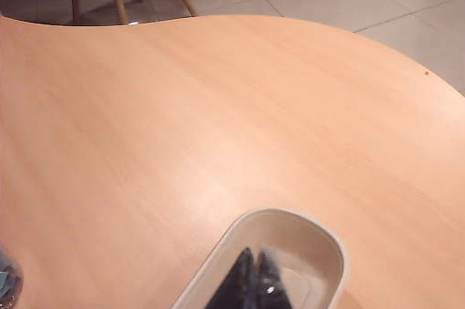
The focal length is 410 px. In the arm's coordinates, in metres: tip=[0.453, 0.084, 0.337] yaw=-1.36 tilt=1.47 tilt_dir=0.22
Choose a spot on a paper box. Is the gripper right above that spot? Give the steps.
Paper box: at (293, 239)
Where the gripper would land: below the picture
Offset right in the picture ≈ -0.019 m
Offset up in the picture ≈ 0.183 m
Picture right, in the arm's axes = (cos(yaw), sin(yaw)) = (cos(-1.36), sin(-1.36)) = (0.209, -0.978)
Picture up, in the arm's axes = (-sin(yaw), cos(yaw)) = (0.978, 0.209)
Move = offset right × picture right + offset up × picture up = -0.019 × (0.209, -0.978) + 0.183 × (0.978, 0.209) = (0.175, 0.057) m
New position = tip + move = (0.453, 0.084) + (0.175, 0.057) = (0.628, 0.141) m
Distance to move = √(0.175² + 0.057²) = 0.184 m
Lined up (within 0.02 m)? 0.184 ≥ 0.02, so no
